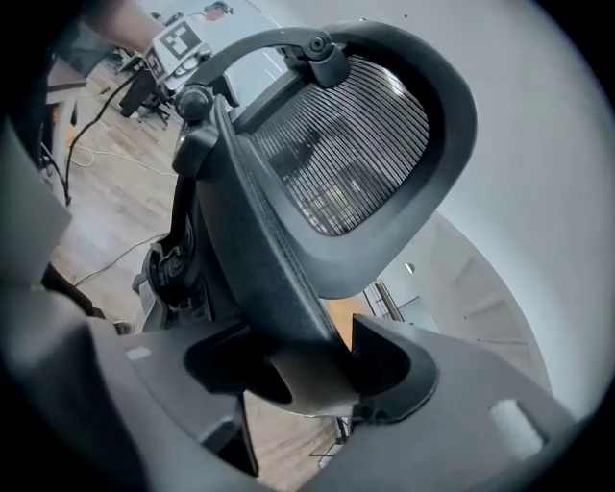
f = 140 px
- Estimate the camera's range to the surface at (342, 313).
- 0.785 m
